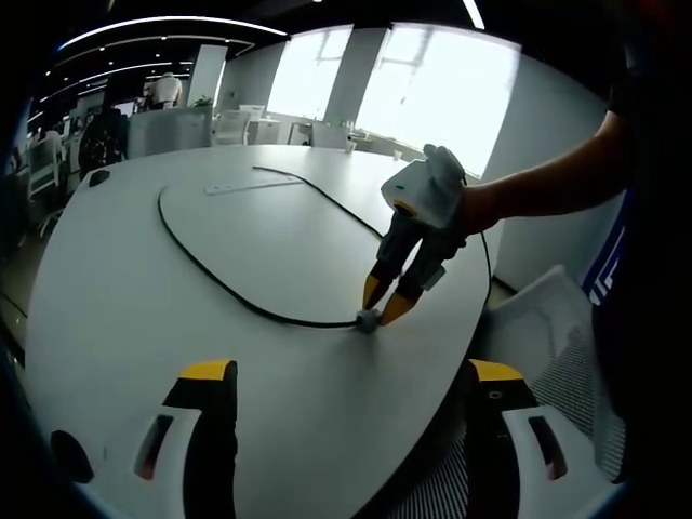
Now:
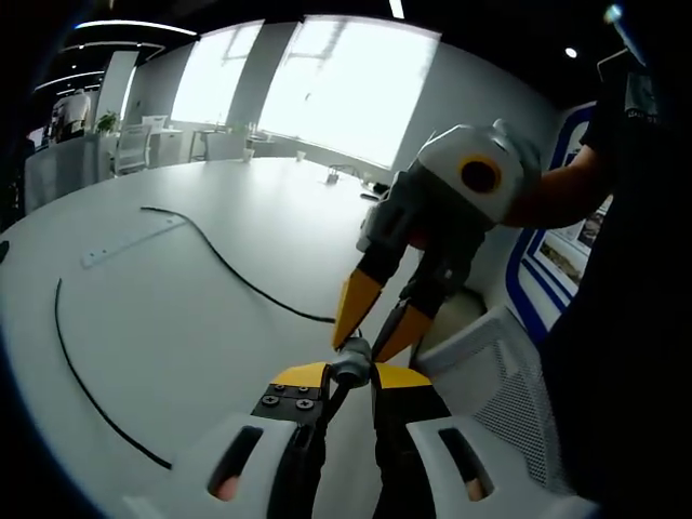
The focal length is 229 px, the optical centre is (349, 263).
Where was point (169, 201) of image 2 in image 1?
[280, 166]
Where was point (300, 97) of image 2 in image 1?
[395, 101]
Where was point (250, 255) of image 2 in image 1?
[360, 213]
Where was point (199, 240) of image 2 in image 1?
[316, 196]
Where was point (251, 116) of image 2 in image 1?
[348, 114]
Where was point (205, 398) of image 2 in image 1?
[314, 287]
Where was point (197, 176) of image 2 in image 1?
[305, 156]
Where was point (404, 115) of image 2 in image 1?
[495, 125]
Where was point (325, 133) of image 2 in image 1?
[421, 137]
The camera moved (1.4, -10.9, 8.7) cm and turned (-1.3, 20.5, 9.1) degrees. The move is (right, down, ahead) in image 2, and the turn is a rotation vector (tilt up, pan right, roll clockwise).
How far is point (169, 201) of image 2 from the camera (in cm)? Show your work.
In image 1: (280, 166)
Lens distortion: too large to triangulate
Depth ≈ 51.3 cm
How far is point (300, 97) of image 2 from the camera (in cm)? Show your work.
In image 1: (395, 101)
Lens distortion: too large to triangulate
Depth ≈ 224.0 cm
